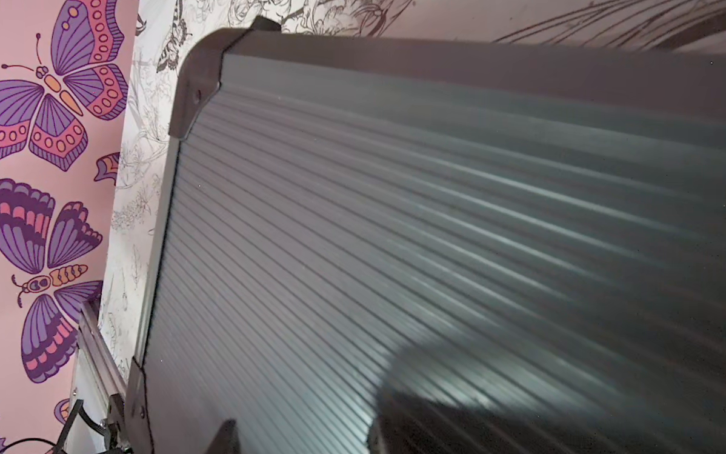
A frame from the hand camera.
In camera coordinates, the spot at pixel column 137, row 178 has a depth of 48.2 cm.
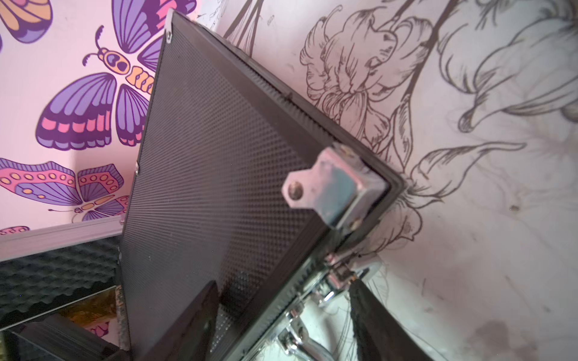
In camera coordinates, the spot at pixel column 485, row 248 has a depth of 8.0 cm.
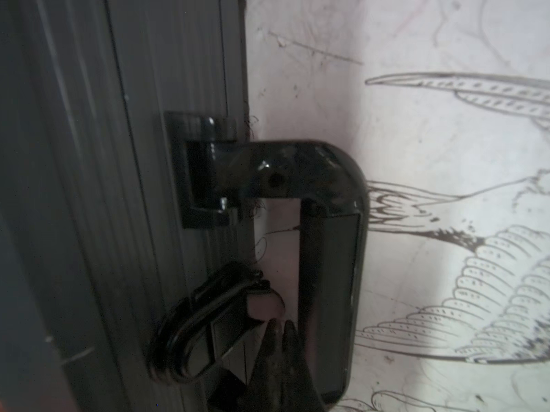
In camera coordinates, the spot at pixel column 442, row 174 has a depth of 8.1 cm.
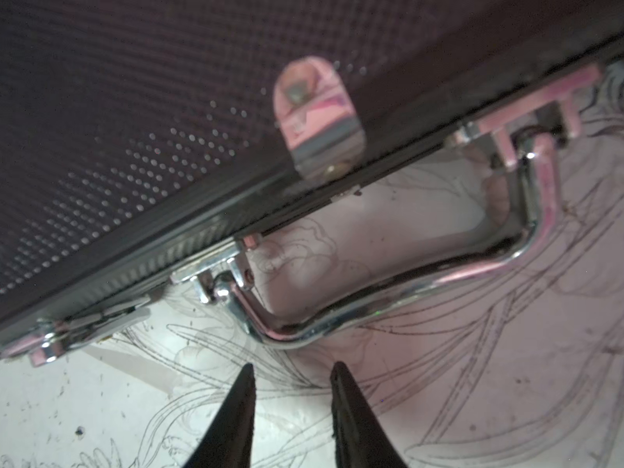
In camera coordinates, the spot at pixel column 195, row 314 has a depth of 11.6 cm.
